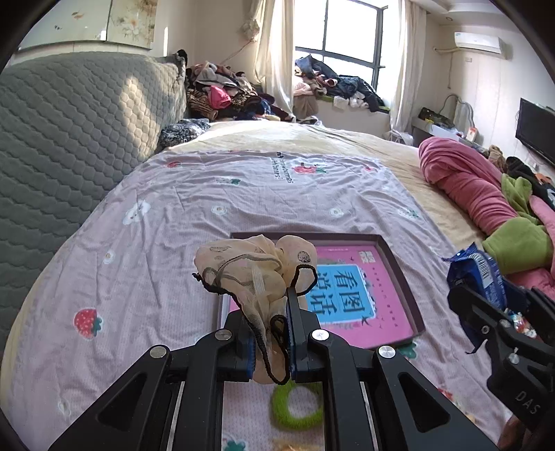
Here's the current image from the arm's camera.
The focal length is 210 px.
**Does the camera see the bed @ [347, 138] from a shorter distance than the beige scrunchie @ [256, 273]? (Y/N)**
N

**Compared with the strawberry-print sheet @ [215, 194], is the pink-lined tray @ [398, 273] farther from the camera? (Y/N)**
N

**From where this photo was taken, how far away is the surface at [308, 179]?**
61.5 cm

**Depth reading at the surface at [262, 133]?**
108.9 cm

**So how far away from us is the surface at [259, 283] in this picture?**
9.4 cm

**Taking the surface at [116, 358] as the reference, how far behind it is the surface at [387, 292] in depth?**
12.9 cm

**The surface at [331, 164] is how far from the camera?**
74.6 cm

